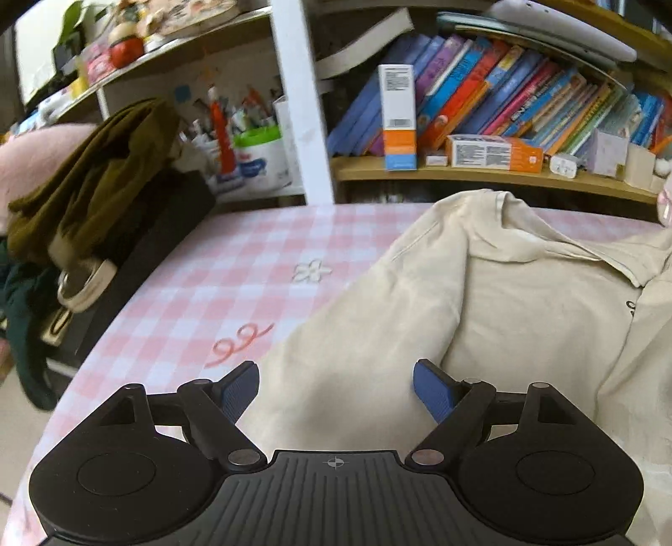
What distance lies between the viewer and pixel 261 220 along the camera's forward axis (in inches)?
16.41

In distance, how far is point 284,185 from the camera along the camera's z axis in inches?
19.57

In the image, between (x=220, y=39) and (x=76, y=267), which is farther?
(x=220, y=39)

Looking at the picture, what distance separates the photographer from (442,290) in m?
0.25

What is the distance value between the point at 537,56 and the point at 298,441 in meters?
0.56

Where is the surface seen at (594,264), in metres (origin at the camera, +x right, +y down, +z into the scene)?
(0.275, -0.027, 0.251)

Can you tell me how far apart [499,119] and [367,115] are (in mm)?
206

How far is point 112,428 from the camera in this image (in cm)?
5.9

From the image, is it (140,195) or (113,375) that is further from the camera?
(140,195)

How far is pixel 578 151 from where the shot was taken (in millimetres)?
369

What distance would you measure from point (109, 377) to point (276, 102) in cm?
43.0

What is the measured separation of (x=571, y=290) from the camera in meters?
0.23

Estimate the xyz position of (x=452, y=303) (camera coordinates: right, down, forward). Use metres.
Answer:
(0.088, 0.011, 0.229)

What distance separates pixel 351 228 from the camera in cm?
36.2

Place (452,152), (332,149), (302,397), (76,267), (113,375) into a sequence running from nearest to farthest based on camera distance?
1. (302,397)
2. (113,375)
3. (76,267)
4. (452,152)
5. (332,149)

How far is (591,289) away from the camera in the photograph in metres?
0.23

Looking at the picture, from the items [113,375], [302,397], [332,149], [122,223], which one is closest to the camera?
[302,397]

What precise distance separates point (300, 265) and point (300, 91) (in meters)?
0.22

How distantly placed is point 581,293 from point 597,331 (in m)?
0.05

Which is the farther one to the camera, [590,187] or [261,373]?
[590,187]

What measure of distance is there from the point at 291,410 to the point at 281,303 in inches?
4.39

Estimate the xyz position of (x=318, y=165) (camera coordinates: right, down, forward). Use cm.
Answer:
(-2.5, -16.5, 39.5)

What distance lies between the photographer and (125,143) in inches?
10.95
